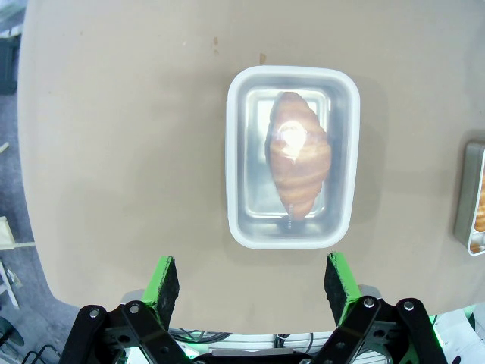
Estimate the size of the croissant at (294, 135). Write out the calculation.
True size ≈ 13.1 cm
Opposite edges: (283, 93), (312, 204)
Apparent size = √((312 − 283)² + (204 − 93)²) = 115 px
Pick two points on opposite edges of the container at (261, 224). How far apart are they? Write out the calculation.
True size ≈ 14.0 cm
Opposite edges: (226, 157), (356, 157)
Apparent size = 356 − 226 = 130 px
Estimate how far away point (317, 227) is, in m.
0.343
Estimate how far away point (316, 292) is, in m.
0.381
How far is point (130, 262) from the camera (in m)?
0.375
